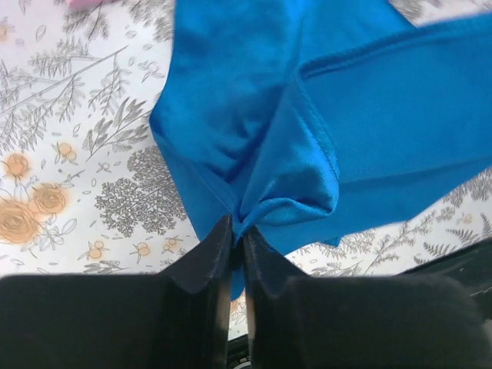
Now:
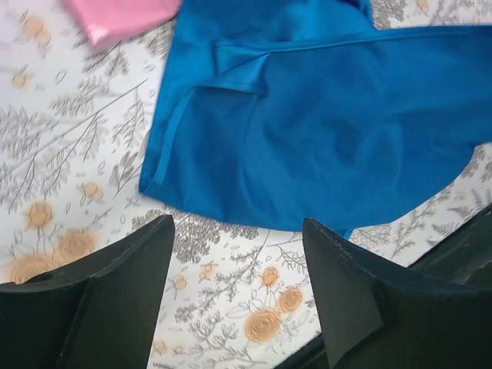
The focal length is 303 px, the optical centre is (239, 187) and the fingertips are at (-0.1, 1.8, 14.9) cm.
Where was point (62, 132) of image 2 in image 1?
[40, 90]
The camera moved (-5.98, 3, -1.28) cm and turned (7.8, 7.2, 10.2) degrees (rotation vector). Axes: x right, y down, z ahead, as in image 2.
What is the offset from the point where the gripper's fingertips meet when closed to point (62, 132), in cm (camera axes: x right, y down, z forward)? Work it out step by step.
Match in image 1: (40, 90)
Lens distortion: small
Corrected for the turn = (40, 90) rotated by (-7.8, -7.2, -10.2) degrees = (-25, 169)
Parallax in x = -25 − 62 = -87 px
Pixels from centre = -25 − 239 = -264 px
Depth = (focal length × move right − pixels from centre × move ahead) / parallax = (303 × (-5.98) − (-264) × (-1.28)) / (-87) = (-1811.94 − 337.92) / (-87) = -2149.86 / (-87) = 24.7 cm
Right of the camera ≈ -14.7 cm
Down from the camera ≈ -4.5 cm
From the fingertips = (right, down, depth) − fingertips = (-14.7, -4.5, 24.7) − (-0.1, 1.8, 14.9) = (-14.6, -6.3, 9.8) cm
Between the fingers? no
